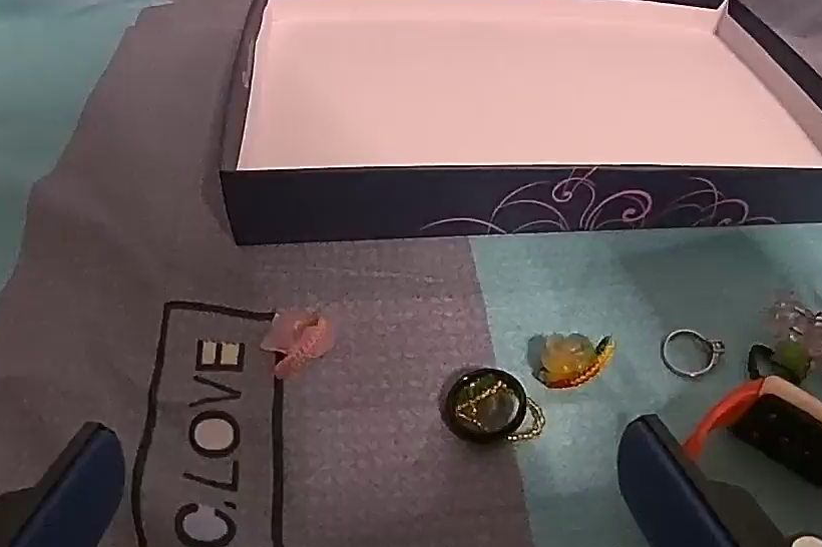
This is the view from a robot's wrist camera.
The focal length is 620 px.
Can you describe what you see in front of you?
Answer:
An open shallow box with a pale pink inside sits on a grey and teal cloth, with a ring, a small round black item with a gold chain, and other small trinkets in front of it.
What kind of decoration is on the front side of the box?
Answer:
Pink swirling curls
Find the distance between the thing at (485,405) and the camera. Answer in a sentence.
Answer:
The distance from the camera to the thing at (485,405) is 163 mm.
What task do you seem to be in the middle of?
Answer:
Probably sorting small accessories into a box
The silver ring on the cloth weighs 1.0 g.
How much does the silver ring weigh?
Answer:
The silver ring weighs 1.0 g.
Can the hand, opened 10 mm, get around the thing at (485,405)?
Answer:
no
